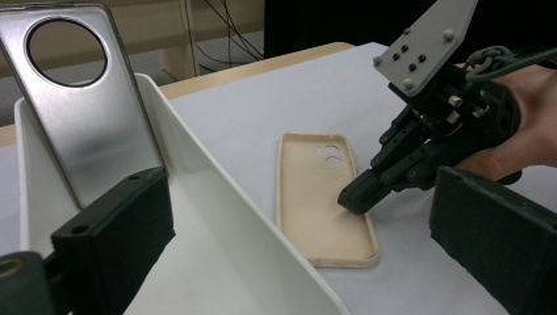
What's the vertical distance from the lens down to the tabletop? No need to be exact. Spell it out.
Twenty-one centimetres
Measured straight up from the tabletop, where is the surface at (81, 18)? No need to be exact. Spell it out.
Fourteen centimetres
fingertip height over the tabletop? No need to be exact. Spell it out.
Thirteen centimetres
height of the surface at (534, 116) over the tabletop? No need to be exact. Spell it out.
Twelve centimetres
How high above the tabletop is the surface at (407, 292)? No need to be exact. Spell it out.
Zero centimetres
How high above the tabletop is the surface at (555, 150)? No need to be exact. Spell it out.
Eleven centimetres
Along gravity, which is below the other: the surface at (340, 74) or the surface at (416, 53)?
The surface at (340, 74)
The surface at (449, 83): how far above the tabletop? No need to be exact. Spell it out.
Fourteen centimetres
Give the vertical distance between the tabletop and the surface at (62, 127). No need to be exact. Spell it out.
Eight centimetres
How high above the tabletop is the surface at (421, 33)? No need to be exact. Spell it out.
Sixteen centimetres
